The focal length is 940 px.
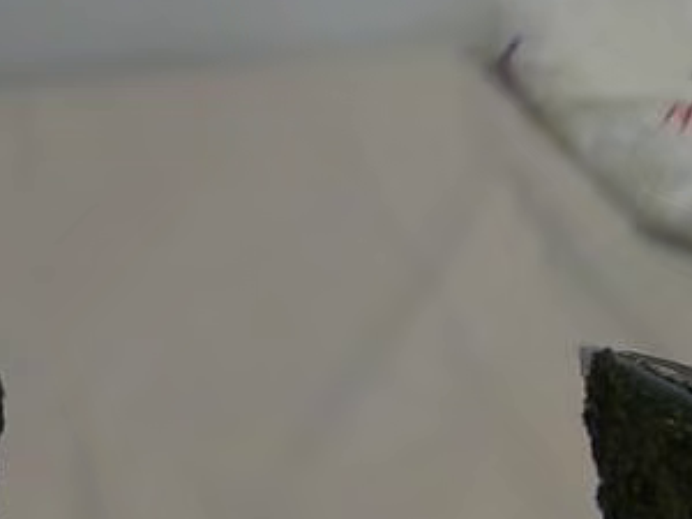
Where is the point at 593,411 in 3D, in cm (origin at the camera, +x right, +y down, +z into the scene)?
(2.7, 1.7, 11.0)

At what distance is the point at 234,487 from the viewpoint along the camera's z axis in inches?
21.25

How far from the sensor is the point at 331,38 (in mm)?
964

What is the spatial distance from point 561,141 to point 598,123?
40mm

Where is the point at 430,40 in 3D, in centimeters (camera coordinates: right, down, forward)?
(8.2, -22.1, 99.7)

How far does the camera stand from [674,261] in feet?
2.34

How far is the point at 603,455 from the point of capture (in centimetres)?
10.6

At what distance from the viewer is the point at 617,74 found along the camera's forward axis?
83.2cm

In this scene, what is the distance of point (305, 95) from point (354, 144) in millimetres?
84

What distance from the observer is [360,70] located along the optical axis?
92.2cm

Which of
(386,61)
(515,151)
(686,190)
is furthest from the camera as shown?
(386,61)

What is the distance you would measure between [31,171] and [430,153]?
33.6cm

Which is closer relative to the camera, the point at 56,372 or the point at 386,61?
the point at 56,372

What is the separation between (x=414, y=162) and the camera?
0.81 meters

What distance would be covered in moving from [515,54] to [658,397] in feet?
2.71

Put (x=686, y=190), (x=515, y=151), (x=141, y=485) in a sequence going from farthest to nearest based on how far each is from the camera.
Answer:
1. (x=515, y=151)
2. (x=686, y=190)
3. (x=141, y=485)

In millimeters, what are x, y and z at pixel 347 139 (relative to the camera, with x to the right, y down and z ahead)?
(-1, -102, 835)

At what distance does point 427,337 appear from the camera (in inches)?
25.48

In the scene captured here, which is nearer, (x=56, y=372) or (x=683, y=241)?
(x=56, y=372)

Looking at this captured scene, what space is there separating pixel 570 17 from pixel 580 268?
11.41 inches

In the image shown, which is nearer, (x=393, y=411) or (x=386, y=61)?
(x=393, y=411)

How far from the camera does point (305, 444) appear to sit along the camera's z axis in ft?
1.86

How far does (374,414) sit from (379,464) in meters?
0.04
